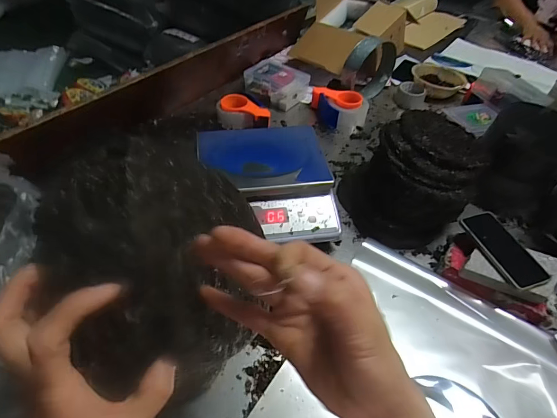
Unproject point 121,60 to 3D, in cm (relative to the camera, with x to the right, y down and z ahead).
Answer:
(-101.5, -95.4, 227.5)

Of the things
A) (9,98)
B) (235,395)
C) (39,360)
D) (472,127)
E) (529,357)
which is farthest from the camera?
(9,98)

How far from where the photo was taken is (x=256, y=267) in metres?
0.235

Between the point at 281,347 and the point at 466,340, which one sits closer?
the point at 281,347

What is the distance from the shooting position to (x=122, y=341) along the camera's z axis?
0.225 m

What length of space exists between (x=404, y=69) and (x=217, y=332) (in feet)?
4.273

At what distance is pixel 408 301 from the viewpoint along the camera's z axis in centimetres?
64.1

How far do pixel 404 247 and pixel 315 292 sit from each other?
24.01 inches

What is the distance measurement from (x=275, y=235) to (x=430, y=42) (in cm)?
125.2

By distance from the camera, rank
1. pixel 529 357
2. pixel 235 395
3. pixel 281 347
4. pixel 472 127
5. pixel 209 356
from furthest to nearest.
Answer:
pixel 472 127 → pixel 529 357 → pixel 235 395 → pixel 209 356 → pixel 281 347

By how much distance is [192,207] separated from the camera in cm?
29.7

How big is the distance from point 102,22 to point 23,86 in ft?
1.940

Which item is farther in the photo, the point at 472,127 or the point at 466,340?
the point at 472,127

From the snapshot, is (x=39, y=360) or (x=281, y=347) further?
(x=281, y=347)

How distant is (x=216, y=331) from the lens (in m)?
0.279

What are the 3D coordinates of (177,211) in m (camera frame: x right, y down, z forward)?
(-0.077, 0.002, 0.271)

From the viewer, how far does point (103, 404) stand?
0.210 metres

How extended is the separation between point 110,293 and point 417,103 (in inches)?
45.83

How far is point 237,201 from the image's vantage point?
0.377 m

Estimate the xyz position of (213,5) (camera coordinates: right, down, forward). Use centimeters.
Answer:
(-33.1, -104.2, 180.9)

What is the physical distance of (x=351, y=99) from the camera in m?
1.061

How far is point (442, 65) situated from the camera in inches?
49.96

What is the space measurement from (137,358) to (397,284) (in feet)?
1.749
